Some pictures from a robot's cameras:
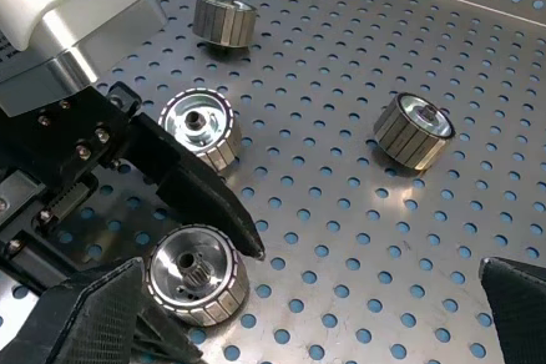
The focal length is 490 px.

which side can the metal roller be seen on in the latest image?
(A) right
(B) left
A
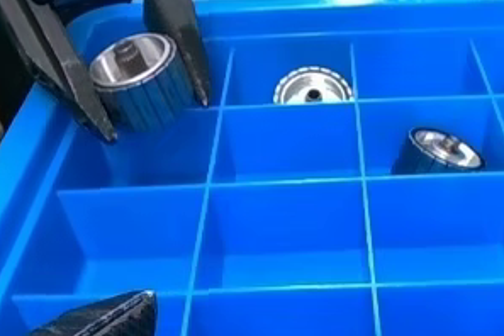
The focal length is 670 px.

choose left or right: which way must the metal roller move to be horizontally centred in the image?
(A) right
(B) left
A
